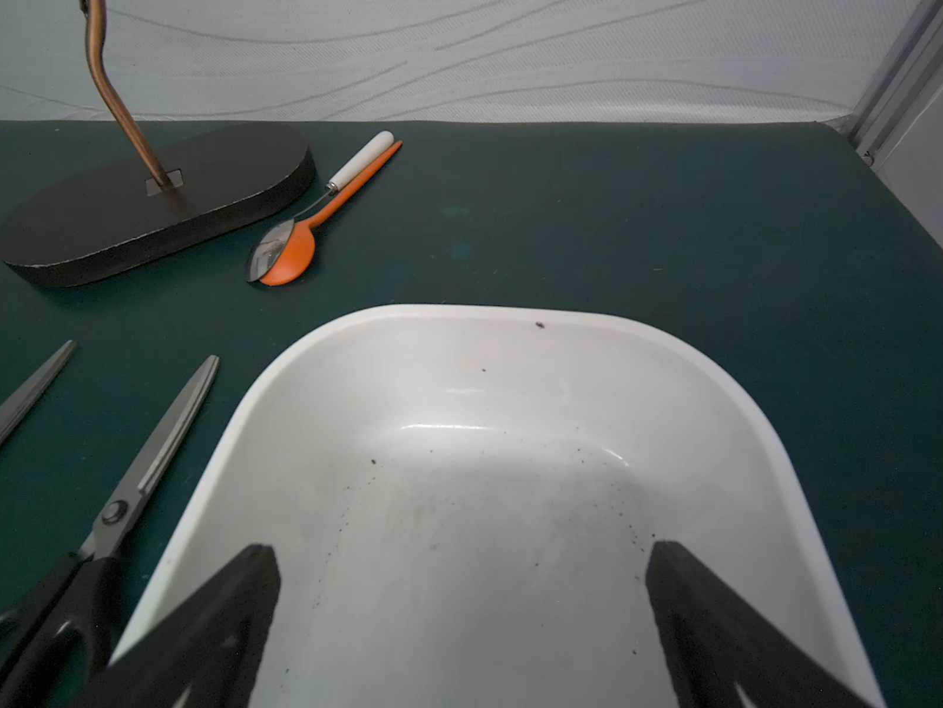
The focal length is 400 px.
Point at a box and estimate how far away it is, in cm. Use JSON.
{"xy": [487, 379], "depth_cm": 16.3}
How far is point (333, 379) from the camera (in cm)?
15.2
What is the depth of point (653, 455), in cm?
16.1
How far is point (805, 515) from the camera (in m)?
0.103
